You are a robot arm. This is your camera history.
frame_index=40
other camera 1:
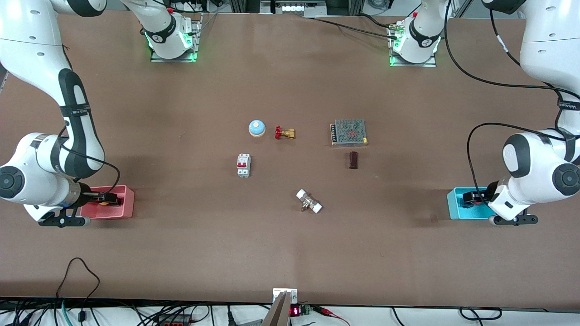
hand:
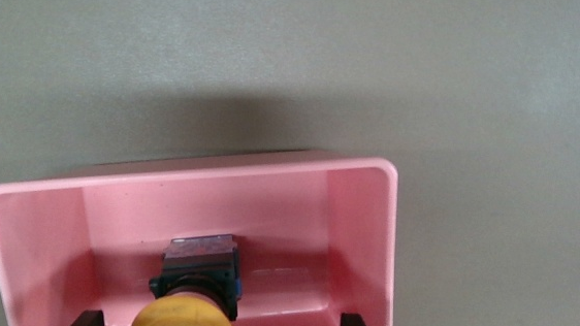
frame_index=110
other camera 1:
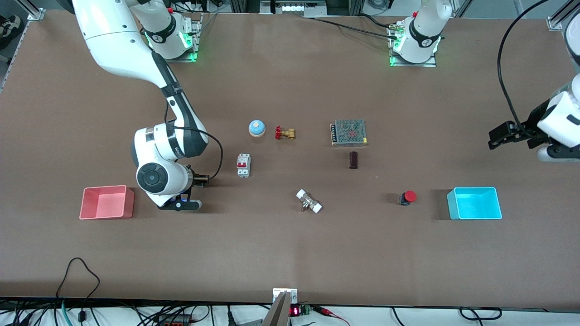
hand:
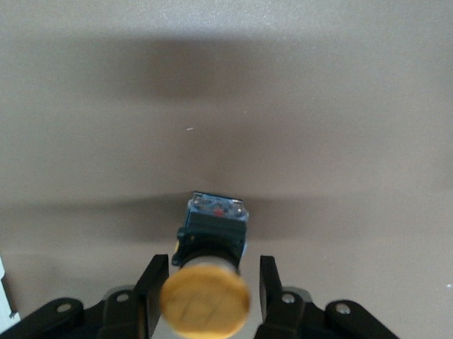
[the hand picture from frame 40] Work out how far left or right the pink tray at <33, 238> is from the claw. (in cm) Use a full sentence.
The lateral move that lines the hand up with the pink tray at <33, 238> is 7.4 cm to the left.
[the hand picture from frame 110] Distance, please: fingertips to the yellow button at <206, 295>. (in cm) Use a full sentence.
Measured at the fingertips, my distance to the yellow button at <206, 295> is 4.4 cm.
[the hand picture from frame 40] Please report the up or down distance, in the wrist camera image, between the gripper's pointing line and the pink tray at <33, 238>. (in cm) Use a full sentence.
In the gripper frame, the vertical correction needed to align with the pink tray at <33, 238> is 3.7 cm up.
